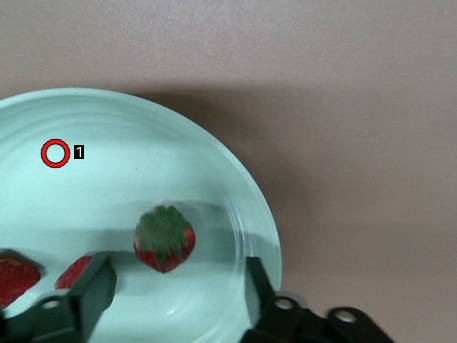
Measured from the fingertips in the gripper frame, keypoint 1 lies 66 millimeters to the left, 59 millimeters up and 11 millimeters forward.
